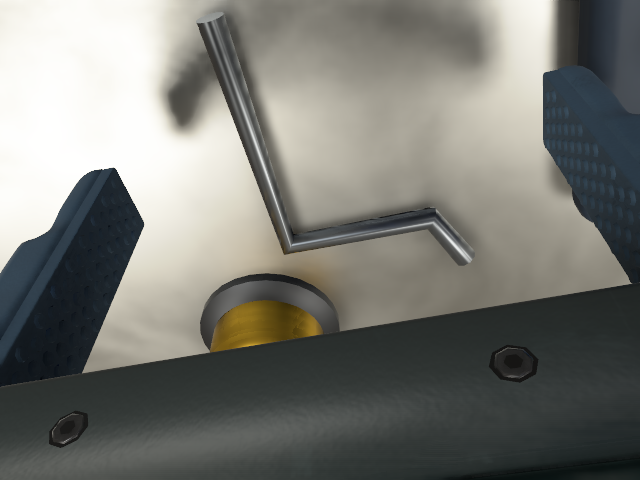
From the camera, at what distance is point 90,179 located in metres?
0.148

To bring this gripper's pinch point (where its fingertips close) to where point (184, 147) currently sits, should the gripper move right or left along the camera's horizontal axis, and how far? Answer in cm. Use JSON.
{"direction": "left", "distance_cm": 4.5}

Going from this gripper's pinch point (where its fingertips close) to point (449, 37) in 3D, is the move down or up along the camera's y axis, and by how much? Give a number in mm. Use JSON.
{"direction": "up", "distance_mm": 35}

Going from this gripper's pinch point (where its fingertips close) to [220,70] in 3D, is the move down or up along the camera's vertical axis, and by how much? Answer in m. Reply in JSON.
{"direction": "up", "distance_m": 0.025}

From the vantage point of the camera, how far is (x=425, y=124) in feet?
0.582

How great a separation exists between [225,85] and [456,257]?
0.097 metres

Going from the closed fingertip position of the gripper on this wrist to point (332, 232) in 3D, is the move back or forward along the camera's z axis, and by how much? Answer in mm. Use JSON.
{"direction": "forward", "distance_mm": 46}

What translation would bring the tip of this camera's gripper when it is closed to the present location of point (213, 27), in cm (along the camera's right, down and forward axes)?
(-3.0, -3.4, 0.1)

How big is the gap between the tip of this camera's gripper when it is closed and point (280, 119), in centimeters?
3.3

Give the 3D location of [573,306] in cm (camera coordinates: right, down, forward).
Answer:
(2.8, 0.7, 6.3)

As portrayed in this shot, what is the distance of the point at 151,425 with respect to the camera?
64 millimetres

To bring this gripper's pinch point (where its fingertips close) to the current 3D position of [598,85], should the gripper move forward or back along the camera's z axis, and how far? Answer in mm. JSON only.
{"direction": "back", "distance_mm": 27}

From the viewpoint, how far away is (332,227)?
199 millimetres

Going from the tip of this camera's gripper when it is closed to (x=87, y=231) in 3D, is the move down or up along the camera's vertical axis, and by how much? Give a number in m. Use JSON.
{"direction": "down", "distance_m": 0.021}

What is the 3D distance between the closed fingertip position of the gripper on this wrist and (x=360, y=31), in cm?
3.8

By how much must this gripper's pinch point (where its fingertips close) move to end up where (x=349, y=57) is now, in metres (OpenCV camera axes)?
(0.007, -0.030, 0.014)

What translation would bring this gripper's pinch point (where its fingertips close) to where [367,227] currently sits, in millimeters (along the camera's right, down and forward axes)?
(15, 18, 43)

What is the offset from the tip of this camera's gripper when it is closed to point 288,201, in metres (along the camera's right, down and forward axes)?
(-0.012, 0.009, 0.044)
